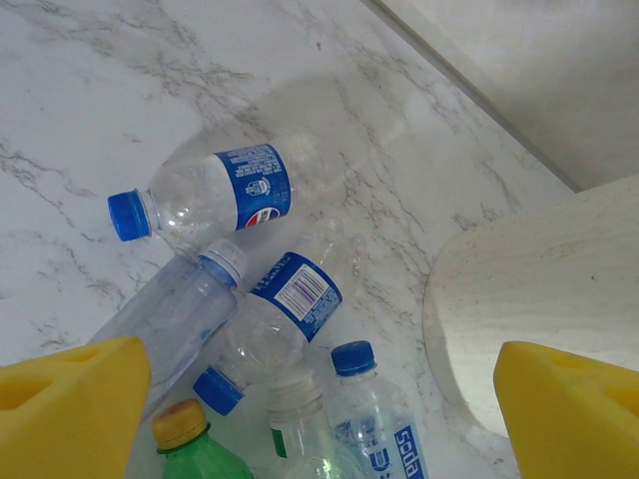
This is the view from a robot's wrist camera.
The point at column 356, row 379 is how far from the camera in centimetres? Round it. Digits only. 30
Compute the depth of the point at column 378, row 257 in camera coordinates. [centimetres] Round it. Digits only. 37
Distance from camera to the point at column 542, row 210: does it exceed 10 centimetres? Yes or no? yes
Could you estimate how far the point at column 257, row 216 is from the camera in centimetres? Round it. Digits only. 27
